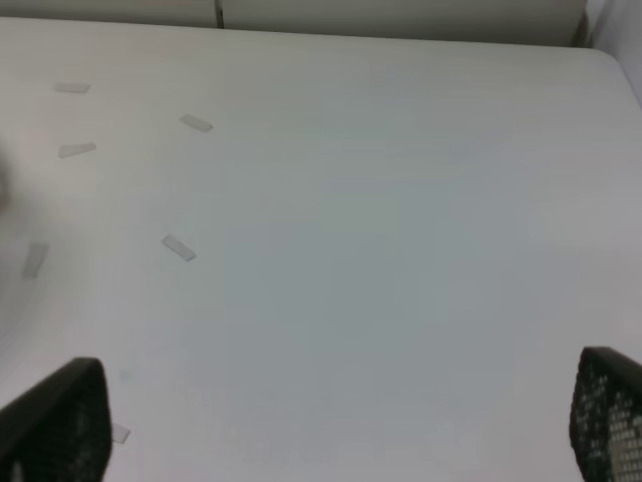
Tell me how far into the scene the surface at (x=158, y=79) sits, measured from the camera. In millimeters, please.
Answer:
I'd estimate 606 mm.
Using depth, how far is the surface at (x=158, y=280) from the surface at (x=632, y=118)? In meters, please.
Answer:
Best guess: 0.451 m.
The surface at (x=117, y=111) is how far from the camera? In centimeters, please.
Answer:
I'd estimate 57.1 cm.
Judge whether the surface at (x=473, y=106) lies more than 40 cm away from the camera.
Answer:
Yes.
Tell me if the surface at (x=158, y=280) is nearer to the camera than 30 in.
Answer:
Yes.
